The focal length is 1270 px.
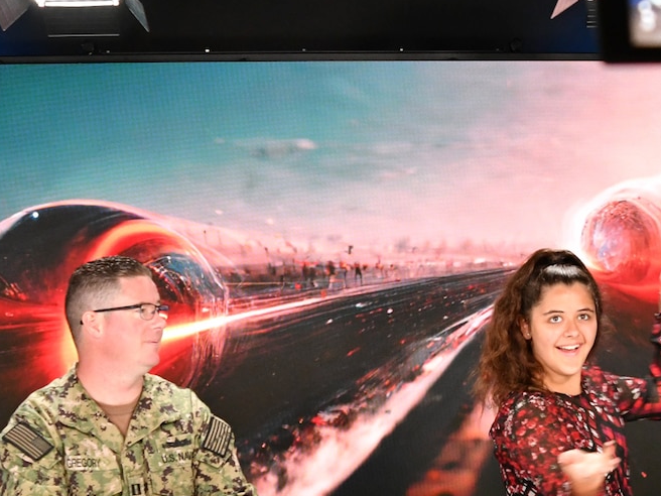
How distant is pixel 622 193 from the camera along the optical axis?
522 centimetres

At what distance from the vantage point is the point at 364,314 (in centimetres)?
520

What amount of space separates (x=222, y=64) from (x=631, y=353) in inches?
80.6

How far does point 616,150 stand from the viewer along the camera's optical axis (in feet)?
17.1

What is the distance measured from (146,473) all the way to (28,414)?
31 cm

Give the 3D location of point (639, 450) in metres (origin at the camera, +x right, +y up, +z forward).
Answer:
(1.25, -0.82, 5.09)

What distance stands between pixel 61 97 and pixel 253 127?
0.76 m

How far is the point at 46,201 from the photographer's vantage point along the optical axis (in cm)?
512

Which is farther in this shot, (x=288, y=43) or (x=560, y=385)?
(x=288, y=43)

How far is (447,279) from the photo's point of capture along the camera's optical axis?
522cm

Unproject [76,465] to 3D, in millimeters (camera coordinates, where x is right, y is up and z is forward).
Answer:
(-589, -505, 2983)

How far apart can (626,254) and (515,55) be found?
3.08 feet

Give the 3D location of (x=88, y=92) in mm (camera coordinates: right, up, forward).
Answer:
(-958, 616, 5142)

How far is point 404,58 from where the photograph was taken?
5.23 metres

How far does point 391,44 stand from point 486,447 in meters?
1.73

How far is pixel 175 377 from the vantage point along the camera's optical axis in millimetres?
5128

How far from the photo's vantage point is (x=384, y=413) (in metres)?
5.16

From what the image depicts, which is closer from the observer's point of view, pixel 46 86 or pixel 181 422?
pixel 181 422

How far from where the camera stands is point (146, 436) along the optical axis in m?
3.04

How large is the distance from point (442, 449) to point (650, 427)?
850 millimetres
